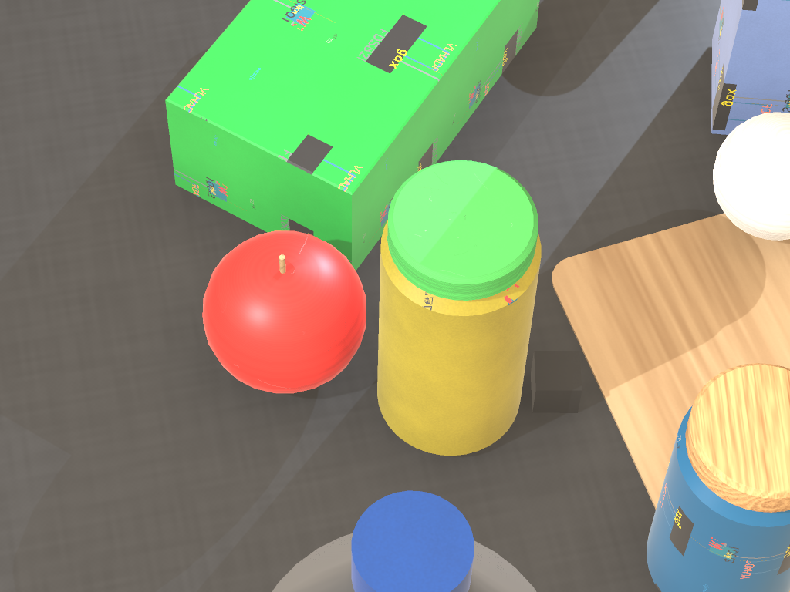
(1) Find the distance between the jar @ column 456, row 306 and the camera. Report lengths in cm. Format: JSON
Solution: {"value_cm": 76.0}
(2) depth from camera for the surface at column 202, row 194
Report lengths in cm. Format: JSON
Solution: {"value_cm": 92.6}
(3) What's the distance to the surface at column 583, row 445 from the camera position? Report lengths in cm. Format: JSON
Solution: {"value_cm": 86.5}
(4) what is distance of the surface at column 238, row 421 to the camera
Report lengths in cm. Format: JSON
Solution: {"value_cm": 86.8}
